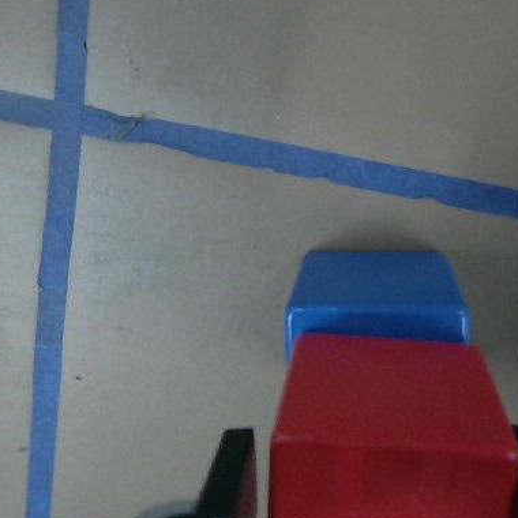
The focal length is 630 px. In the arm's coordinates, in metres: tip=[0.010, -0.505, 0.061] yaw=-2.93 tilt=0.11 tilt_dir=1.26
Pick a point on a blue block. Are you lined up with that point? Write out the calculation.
Blue block: at (375, 297)
Where the gripper would land: (376, 458)
Offset right in the picture ≈ 0.000 m
Offset up in the picture ≈ 0.035 m
Picture right, in the arm's axes = (cos(yaw), sin(yaw)) = (cos(-2.93), sin(-2.93)) = (-0.978, -0.210)
Picture up, in the arm's axes = (-sin(yaw), cos(yaw)) = (0.210, -0.978)
Move = offset right × picture right + offset up × picture up = 0.000 × (-0.978, -0.210) + 0.035 × (0.210, -0.978) = (0.007, -0.034) m
Goal = tip + move = (0.010, -0.505) + (0.007, -0.034) = (0.017, -0.539) m
Length of the move = √(0.007² + (-0.034)²) = 0.035 m
Lined up (within 0.02 m)? 0.035 ≥ 0.02, so no
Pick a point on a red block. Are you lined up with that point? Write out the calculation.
Red block: at (389, 436)
Where the gripper would land: (376, 458)
Offset right in the picture ≈ 0.002 m
Offset up in the picture ≈ 0.020 m
Picture right, in the arm's axes = (cos(yaw), sin(yaw)) = (cos(-2.93), sin(-2.93)) = (-0.978, -0.210)
Picture up, in the arm's axes = (-sin(yaw), cos(yaw)) = (0.210, -0.978)
Move = offset right × picture right + offset up × picture up = 0.002 × (-0.978, -0.210) + 0.020 × (0.210, -0.978) = (0.002, -0.020) m
Goal = tip + move = (0.010, -0.505) + (0.002, -0.020) = (0.012, -0.525) m
Length of the move = √(0.002² + (-0.020)²) = 0.02010 m
Lined up (within 0.02 m)? 0.02010 ≥ 0.02, so no
